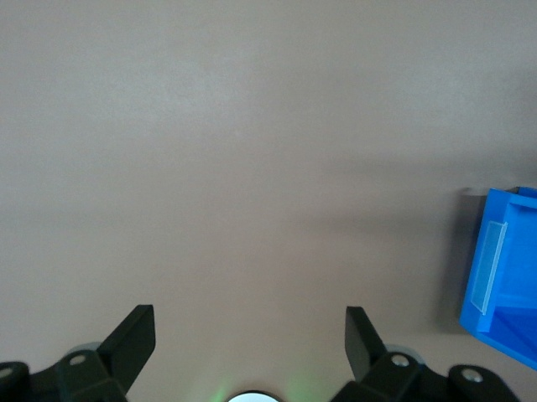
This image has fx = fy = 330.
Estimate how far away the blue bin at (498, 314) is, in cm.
51.9
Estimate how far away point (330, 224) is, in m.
0.571
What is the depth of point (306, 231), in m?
0.577
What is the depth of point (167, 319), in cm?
63.8
